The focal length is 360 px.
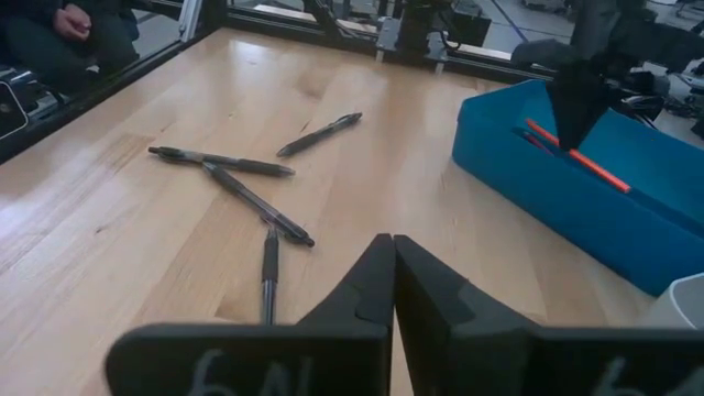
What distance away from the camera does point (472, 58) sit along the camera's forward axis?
2.158ft

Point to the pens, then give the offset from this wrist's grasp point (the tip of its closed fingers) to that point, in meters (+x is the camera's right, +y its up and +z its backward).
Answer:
[251, 198], offset (-0.098, 0.016, -0.204)

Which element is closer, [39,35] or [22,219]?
[22,219]

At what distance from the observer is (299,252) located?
280mm

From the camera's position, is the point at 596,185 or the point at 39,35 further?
the point at 39,35

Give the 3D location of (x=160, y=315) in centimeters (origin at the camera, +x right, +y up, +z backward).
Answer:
(-12.1, -7.6, -22.5)

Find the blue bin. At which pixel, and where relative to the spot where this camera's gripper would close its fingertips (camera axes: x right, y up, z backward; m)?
(572, 204), offset (0.191, 0.011, -0.212)

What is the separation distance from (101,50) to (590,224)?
1580 mm

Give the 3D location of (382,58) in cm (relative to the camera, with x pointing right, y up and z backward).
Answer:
(5.6, 24.4, -63.2)

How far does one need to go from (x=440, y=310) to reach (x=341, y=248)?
0.231m

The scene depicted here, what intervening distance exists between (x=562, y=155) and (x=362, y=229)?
12.29 inches

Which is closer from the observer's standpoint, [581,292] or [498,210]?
[581,292]

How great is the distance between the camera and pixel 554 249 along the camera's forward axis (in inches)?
12.89

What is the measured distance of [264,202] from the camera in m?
0.311

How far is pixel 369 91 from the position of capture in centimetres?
53.0

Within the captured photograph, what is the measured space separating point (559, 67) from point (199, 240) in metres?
0.389

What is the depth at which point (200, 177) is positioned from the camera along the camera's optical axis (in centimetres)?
33.0

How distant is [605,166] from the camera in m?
0.443

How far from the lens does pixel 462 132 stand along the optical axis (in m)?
0.386
